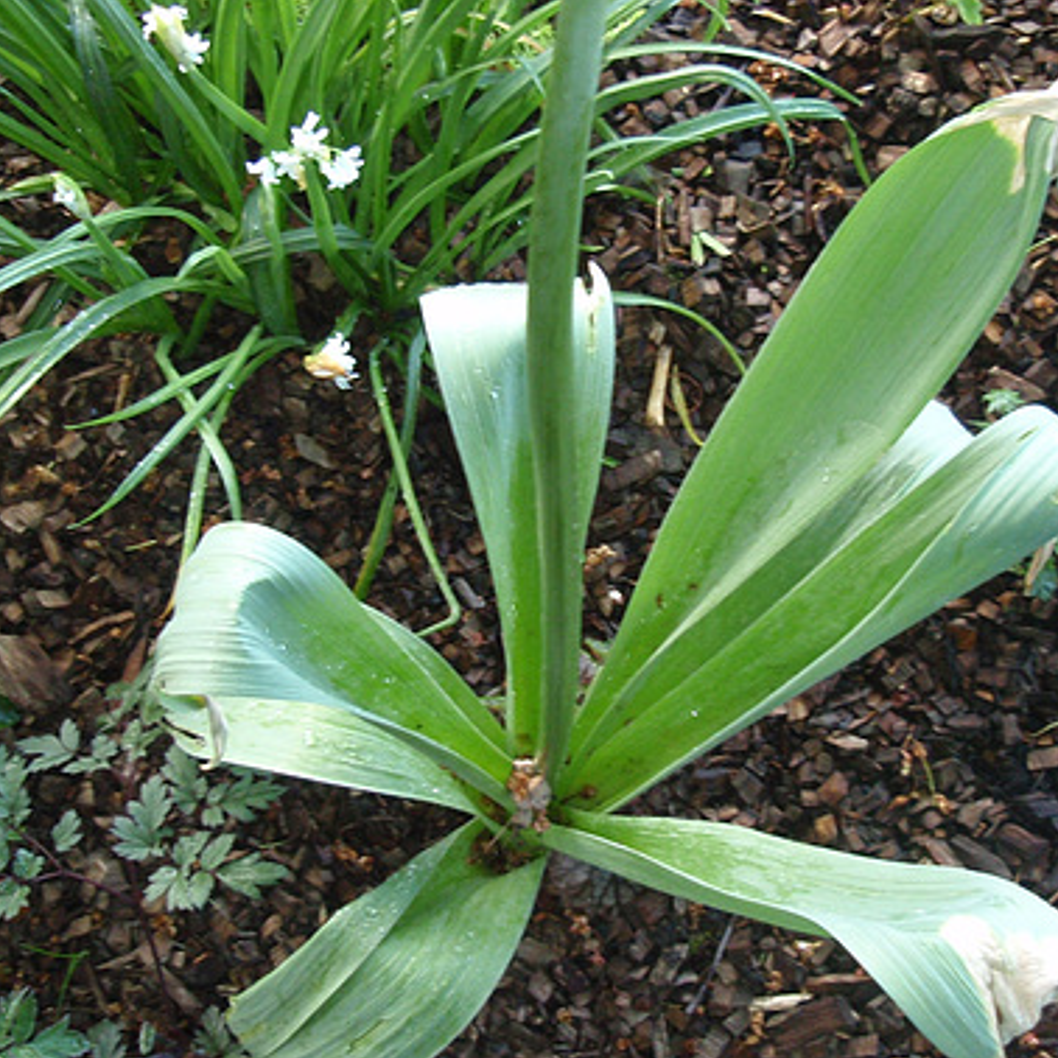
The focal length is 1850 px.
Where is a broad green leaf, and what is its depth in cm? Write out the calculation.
Location: (843, 376)
Edges: (580, 745), (1034, 118)
Size in the image = sqrt((1034 - 580)^2 + (745 - 118)^2) = 774 px
True size: about 41.0 cm
Distance from the camera = focal length * true size / size in the image = 1850 * 41.0 / 774 = 98.0 cm
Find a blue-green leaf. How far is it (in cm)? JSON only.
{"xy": [874, 913], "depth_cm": 90.6}
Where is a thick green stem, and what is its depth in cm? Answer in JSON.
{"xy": [561, 320], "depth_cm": 82.6}
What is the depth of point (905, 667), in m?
1.242
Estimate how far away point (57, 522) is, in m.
1.235
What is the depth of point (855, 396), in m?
0.990
